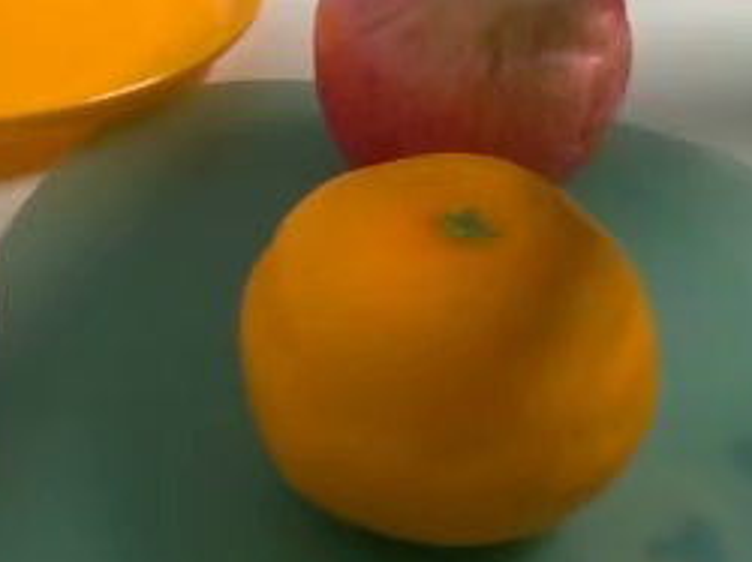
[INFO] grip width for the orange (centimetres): 7
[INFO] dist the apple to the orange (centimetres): 10
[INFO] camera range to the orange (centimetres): 19
